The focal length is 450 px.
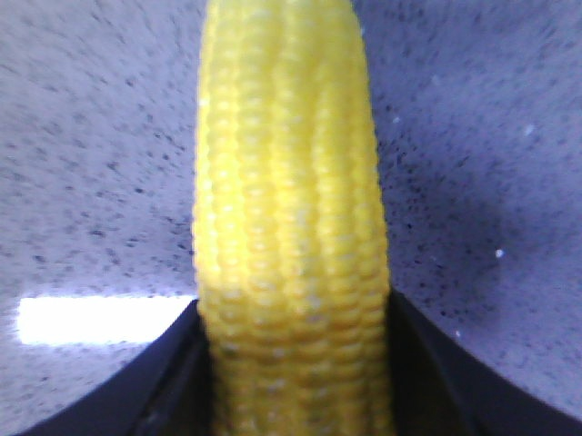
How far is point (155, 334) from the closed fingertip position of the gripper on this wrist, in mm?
92

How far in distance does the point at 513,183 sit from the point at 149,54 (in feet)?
0.52

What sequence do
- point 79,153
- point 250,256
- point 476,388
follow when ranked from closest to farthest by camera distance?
1. point 476,388
2. point 250,256
3. point 79,153

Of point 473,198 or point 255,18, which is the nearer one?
point 255,18

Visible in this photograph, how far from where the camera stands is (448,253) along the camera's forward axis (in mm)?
188

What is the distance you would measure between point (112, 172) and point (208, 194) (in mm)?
103

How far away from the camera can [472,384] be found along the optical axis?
0.234 feet

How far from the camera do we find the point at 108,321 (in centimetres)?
18.5

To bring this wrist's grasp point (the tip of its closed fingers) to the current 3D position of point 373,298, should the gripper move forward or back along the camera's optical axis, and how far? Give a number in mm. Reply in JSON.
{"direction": "back", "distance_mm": 21}

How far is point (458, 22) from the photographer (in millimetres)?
185

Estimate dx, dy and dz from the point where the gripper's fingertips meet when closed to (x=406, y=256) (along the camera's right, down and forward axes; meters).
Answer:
(0.047, -0.011, 0.071)

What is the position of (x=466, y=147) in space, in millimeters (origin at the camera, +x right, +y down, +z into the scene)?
(74, -25, 187)

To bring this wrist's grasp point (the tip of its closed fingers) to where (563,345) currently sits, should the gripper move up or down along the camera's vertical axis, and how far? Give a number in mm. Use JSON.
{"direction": "down", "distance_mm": 27}

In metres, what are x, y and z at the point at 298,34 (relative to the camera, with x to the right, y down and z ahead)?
(0.002, -0.036, 0.093)

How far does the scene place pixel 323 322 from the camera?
90 mm

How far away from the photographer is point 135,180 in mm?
183

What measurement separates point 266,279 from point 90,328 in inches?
4.99

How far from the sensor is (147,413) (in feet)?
0.22

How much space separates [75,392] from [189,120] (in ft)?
0.40

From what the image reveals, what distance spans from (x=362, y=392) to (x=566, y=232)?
159 mm

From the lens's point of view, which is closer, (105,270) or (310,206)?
(310,206)

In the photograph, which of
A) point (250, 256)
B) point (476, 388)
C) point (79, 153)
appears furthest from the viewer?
point (79, 153)

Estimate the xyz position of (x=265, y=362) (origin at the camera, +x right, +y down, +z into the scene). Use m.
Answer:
(-0.004, 0.031, 0.089)

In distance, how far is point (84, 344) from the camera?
0.18m

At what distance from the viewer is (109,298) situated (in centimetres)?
18.4

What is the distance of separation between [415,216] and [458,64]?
65mm
